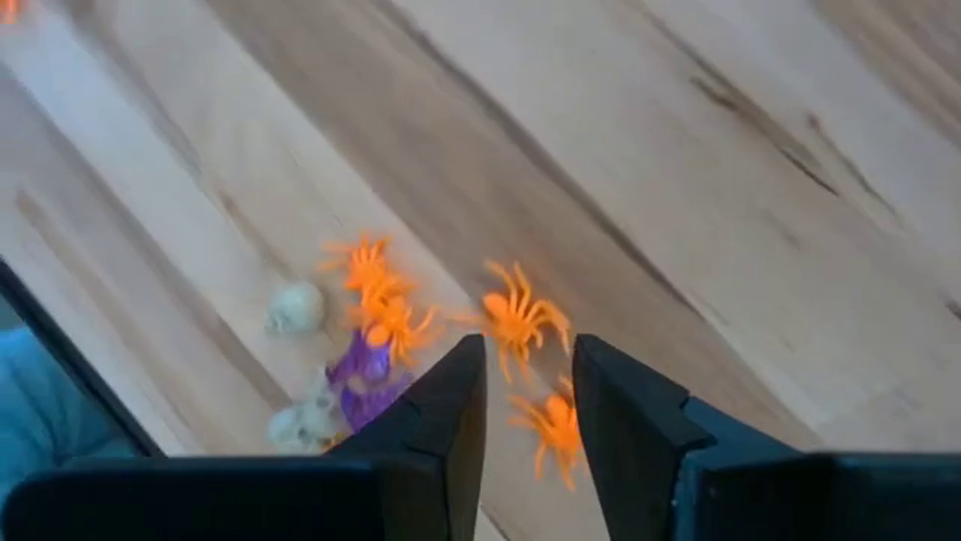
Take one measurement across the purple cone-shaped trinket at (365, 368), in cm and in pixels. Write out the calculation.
Real size: about 1.6 cm
Edge pixels: (344, 353), (382, 381)
Size in pixels = sqrt((382 - 344)^2 + (381 - 353)^2) = 47 px
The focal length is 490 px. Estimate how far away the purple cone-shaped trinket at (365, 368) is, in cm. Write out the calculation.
Distance = focal length * real size / size in pixels = 490 * 1.6 / 47 = 16.7 cm
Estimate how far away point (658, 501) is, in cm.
6.6
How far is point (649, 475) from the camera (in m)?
0.068
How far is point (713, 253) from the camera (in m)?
0.110
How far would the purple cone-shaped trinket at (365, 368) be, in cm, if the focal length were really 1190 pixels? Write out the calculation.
Distance = focal length * real size / size in pixels = 1190 * 1.6 / 47 = 40.5 cm
